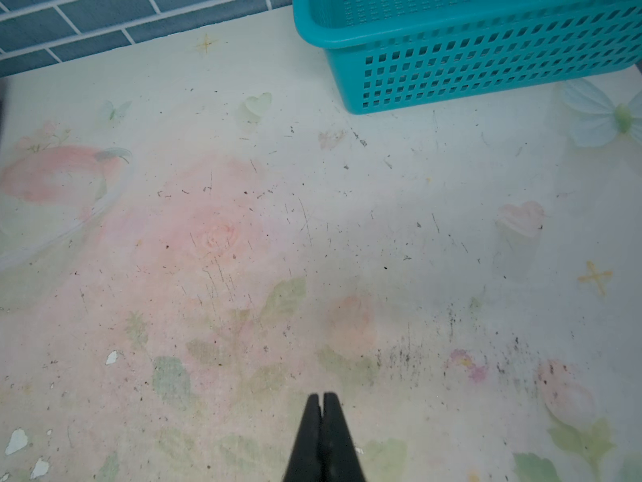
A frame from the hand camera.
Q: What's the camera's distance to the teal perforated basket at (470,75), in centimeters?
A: 26.0cm
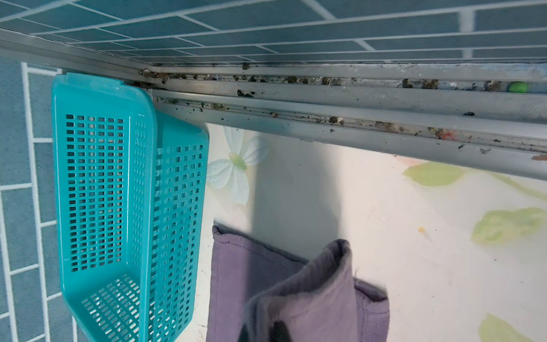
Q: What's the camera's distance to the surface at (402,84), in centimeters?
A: 27.1cm
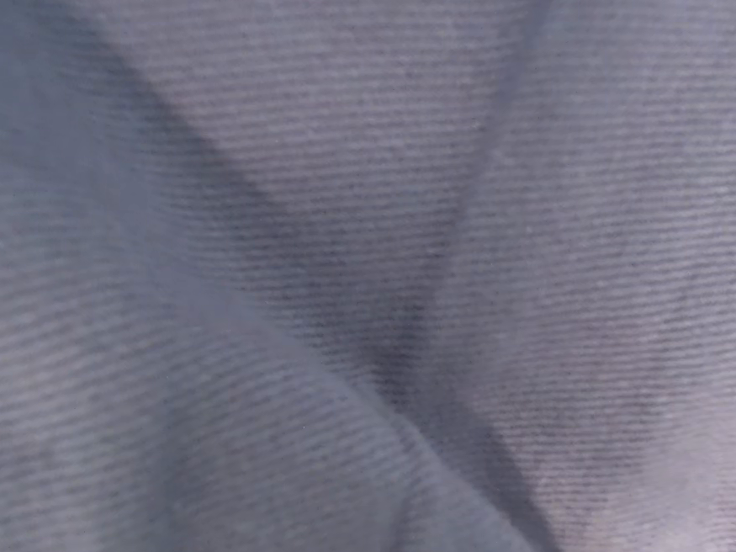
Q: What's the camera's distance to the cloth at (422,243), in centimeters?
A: 7.9cm
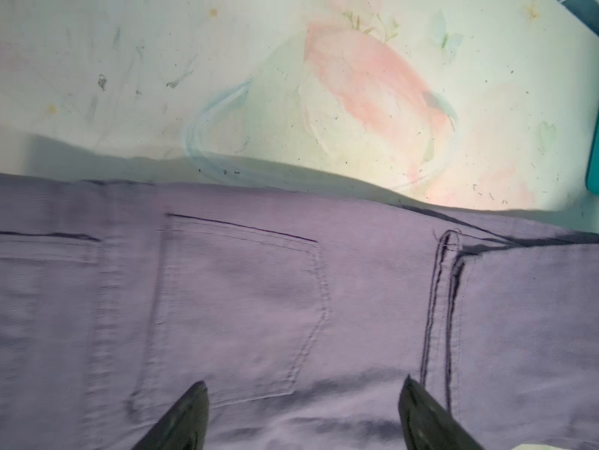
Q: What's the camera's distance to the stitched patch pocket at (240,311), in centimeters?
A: 17.0cm
